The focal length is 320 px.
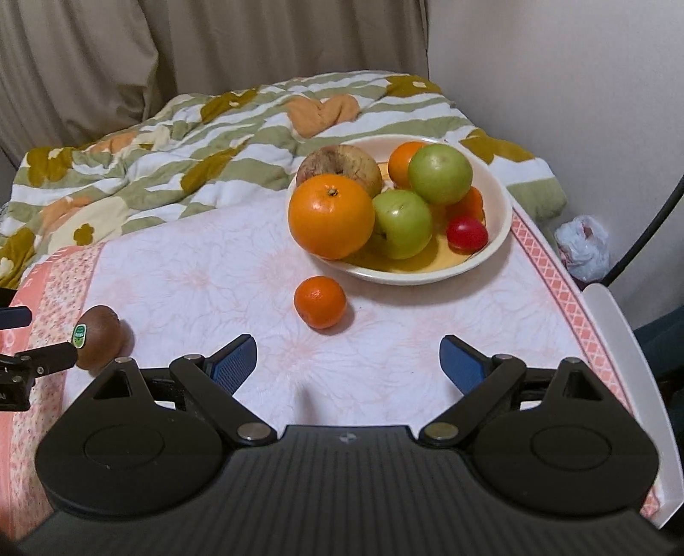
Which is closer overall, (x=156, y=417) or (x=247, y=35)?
(x=156, y=417)

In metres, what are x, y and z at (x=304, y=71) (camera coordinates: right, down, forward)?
(-0.182, -0.846, 1.194)

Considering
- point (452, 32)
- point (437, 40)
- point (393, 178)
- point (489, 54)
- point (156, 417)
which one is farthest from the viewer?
point (437, 40)

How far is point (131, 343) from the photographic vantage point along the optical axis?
0.23m

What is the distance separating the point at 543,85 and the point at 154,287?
0.90 meters

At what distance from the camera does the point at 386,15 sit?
1038mm

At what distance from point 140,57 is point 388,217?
127.6cm

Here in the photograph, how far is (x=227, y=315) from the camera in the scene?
0.24 m

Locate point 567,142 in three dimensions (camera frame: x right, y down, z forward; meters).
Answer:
(0.538, -0.303, 0.600)

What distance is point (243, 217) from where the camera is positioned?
317mm

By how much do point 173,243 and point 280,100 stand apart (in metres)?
0.79

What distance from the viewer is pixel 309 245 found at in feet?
0.69

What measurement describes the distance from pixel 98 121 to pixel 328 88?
3.315 ft

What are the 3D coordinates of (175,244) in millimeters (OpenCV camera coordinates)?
(-180, -24, 303)

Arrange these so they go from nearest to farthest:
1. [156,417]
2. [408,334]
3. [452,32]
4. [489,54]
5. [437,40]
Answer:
[156,417] < [408,334] < [489,54] < [452,32] < [437,40]

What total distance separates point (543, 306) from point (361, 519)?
9.45 inches

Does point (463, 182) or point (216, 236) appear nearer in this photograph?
point (463, 182)

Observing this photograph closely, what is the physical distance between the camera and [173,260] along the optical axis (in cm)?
28.9

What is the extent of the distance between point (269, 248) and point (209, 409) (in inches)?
9.02

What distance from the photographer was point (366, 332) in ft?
0.74

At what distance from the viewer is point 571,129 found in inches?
22.41

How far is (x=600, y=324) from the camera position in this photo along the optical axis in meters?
0.18

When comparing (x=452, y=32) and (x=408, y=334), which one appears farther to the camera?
(x=452, y=32)
